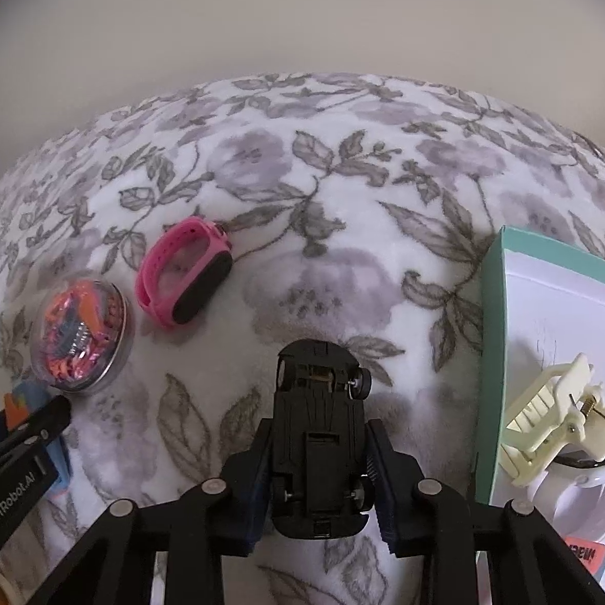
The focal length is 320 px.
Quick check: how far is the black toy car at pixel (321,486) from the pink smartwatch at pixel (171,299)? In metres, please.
It comes to 0.108 metres.
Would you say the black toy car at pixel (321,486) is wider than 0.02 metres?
yep
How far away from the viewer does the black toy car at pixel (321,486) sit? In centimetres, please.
9.5 centimetres.
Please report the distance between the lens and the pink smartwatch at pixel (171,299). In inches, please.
Looks like 5.5 inches.
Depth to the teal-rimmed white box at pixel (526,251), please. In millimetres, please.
That's 130 millimetres.
